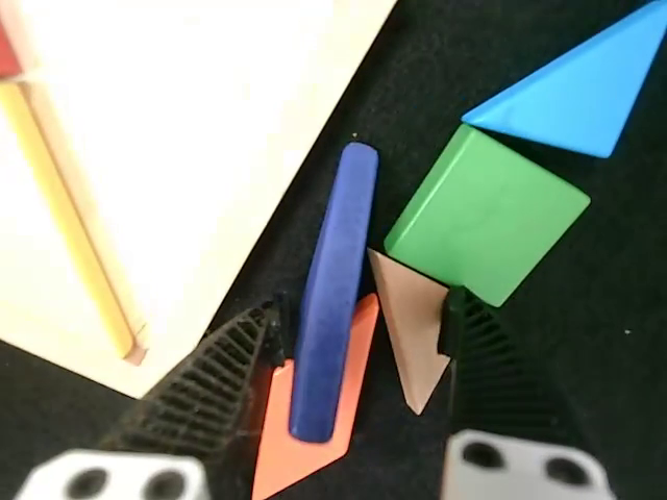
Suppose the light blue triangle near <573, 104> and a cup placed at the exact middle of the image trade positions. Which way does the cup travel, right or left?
Right

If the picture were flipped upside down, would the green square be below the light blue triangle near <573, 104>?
No

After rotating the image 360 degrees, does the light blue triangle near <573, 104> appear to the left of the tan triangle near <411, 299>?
No

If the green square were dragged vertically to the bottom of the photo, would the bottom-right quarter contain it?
Yes

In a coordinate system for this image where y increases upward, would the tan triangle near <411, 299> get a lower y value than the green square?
Yes

